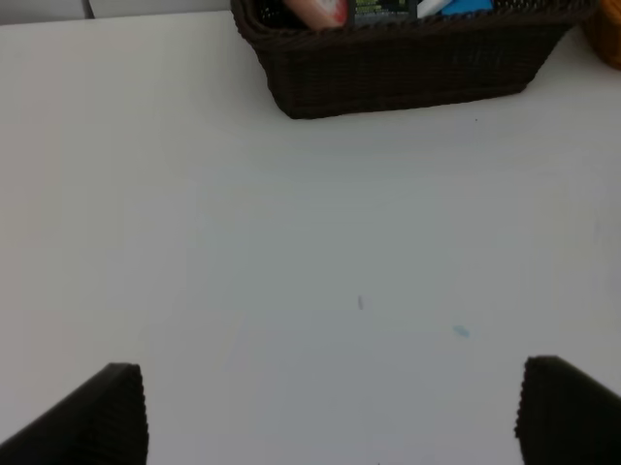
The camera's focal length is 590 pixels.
(1) How far should you strafe to line up with the dark basket seen at (434, 60) (cm)? Round it.
Solution: right by 8cm
(2) What is the forward (approach-axis) distance from the jaw tips to the dark basket seen at (434, 60) (cm)? Round it.
Solution: 33cm
(3) From the end effector's own viewpoint, up or down to point at the dark basket seen at (434, 60)?
Solution: up
